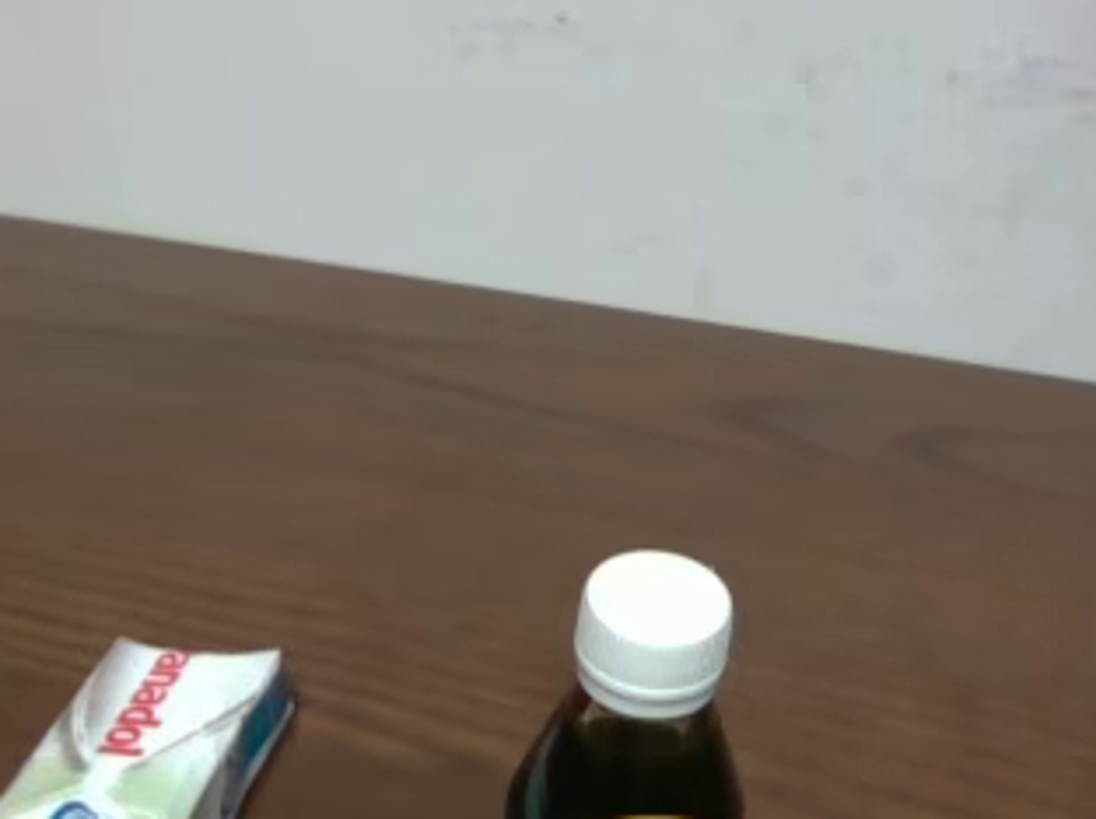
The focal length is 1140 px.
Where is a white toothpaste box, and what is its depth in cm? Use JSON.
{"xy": [127, 792], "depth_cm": 26.9}
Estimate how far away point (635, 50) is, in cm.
54.7
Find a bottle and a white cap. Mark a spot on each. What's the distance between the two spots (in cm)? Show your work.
Bottle: pixel (625, 806), depth: about 23.2 cm
White cap: pixel (656, 596), depth: about 22.1 cm
Offset in the image plane: about 4.4 cm
Depth offset = 23.2 - 22.1 = 1.1 cm
Distance = sqrt(offset in the image plane^2 + depth offset^2) = sqrt(4.4^2 + 1.1^2) = 4.5 cm
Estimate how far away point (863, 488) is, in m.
0.482
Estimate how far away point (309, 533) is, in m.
0.420
